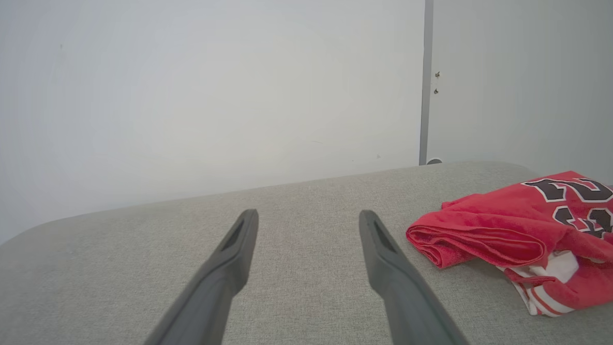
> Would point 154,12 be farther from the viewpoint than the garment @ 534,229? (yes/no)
yes
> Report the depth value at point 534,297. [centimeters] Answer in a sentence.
The camera is 20.5 cm from point 534,297.
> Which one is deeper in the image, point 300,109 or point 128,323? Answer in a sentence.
Point 300,109 is farther.
